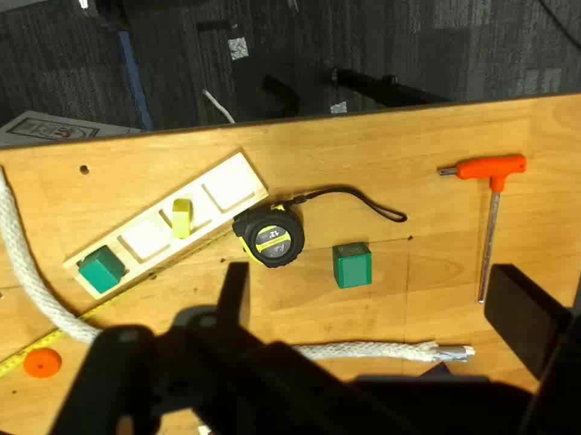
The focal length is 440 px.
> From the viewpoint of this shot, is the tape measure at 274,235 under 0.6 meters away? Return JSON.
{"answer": true}
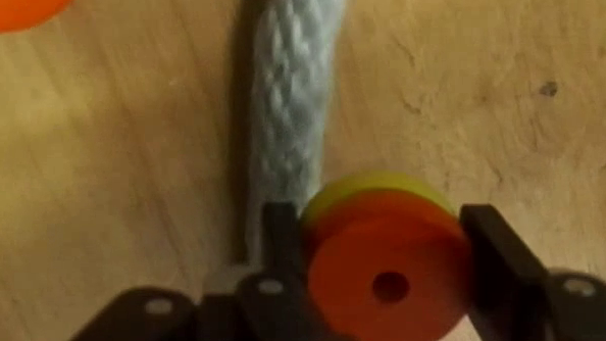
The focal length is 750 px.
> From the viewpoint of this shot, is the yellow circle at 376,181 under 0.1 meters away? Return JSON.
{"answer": false}
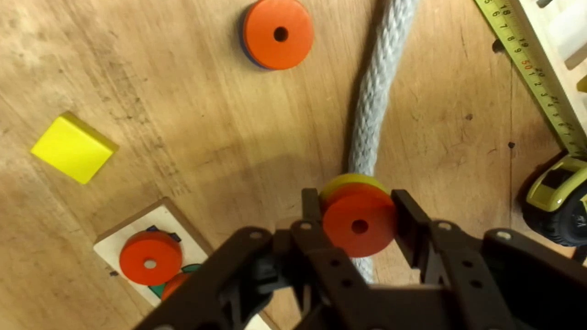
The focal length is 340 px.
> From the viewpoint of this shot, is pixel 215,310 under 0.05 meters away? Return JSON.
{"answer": false}
